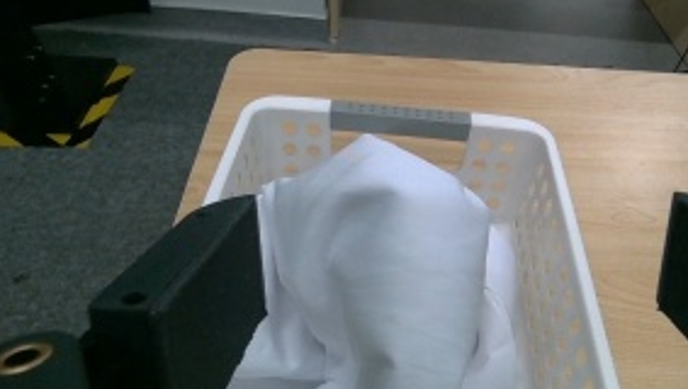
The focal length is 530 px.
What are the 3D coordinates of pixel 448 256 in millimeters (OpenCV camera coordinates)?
(36, 21, 176)

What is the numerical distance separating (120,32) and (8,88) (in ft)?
1.352

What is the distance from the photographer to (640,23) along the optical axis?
1794 millimetres

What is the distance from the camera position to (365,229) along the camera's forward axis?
7.39 inches

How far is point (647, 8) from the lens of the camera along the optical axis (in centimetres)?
187.3

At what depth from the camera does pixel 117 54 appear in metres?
1.569

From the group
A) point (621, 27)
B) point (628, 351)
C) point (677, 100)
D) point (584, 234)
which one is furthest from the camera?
point (621, 27)

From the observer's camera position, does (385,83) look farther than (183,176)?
No

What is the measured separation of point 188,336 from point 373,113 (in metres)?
0.235

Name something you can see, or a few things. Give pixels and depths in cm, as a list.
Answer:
- crumpled white cloth (387, 266): 17.5 cm
- grey handle (399, 117): 29.4 cm
- white perforated basket (572, 302): 22.2 cm

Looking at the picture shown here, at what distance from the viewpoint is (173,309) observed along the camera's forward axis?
68 millimetres

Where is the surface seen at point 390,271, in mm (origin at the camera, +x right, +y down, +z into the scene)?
(16, 25, 173)

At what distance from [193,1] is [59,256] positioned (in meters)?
0.854

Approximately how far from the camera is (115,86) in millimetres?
1471

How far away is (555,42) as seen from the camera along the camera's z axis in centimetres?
167.7

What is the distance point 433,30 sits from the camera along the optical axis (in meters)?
1.696

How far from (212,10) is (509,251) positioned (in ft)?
5.104

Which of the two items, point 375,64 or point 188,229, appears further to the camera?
point 375,64
